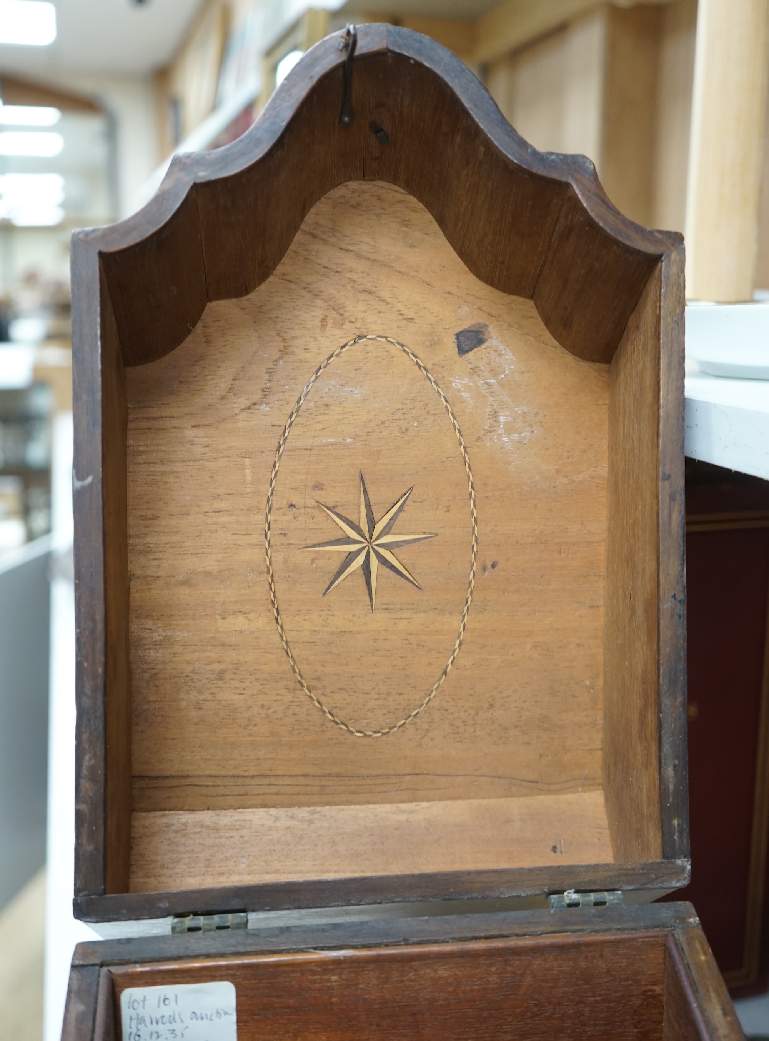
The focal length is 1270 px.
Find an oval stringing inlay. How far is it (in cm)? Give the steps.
Position in the image: (370, 538)
Opposite edges: (367, 735), (373, 335)
Span in the image = √((373 − 367)² + (735 − 335)²) = 400 px
Actual span ≈ 15.9 cm
Depth = focal length × actual span ÷ span in the image = 1270 × 15.9 ÷ 400 = 50.5 cm
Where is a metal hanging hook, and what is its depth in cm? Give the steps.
Position in the image: (348, 76)
Opposite edges: (345, 128), (351, 22)
Span in the image = √((351 − 345)² + (128 − 22)²) = 106 px
Actual span ≈ 3.7 cm
Depth = focal length × actual span ÷ span in the image = 1270 × 3.7 ÷ 106 = 44.3 cm
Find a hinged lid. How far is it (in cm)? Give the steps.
Position in the image: (379, 513)
Opposite edges: (366, 900), (385, 26)
Span in the image = √((385 − 366)² + (900 − 26)²) = 874 px
Actual span ≈ 34.1 cm
Depth = focal length × actual span ÷ span in the image = 1270 × 34.1 ÷ 874 = 49.6 cm
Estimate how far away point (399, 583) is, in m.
0.509
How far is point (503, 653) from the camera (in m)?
0.514
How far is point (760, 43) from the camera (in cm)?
51.7
